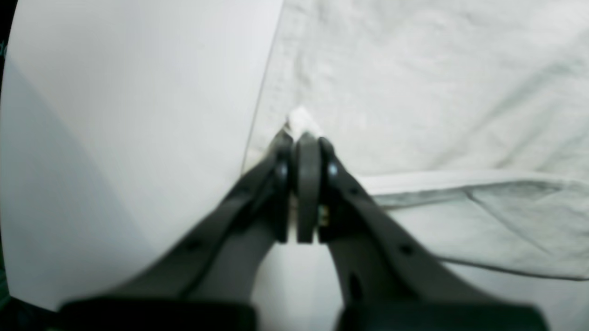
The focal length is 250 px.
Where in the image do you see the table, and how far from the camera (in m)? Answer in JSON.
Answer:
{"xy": [112, 114], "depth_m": 0.188}

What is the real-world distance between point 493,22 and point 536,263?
20.6 centimetres

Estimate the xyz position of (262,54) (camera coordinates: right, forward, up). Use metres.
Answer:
(-0.023, 0.183, 0.080)

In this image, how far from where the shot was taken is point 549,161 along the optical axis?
0.649ft

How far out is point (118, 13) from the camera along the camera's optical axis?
178mm

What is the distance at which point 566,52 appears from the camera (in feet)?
0.603

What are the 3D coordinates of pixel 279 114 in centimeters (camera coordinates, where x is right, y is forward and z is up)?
(-1.1, 18.9, 3.8)

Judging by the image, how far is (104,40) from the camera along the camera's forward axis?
0.592 feet

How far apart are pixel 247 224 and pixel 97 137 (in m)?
0.176

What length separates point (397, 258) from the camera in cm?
6.0

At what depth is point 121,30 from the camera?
180mm

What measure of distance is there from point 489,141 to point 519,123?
27 mm

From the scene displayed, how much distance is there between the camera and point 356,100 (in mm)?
188

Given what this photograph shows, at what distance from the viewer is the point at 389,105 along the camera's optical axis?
189 millimetres

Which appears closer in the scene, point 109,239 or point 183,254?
point 183,254

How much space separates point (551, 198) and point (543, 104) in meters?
0.079

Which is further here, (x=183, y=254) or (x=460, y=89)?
(x=460, y=89)
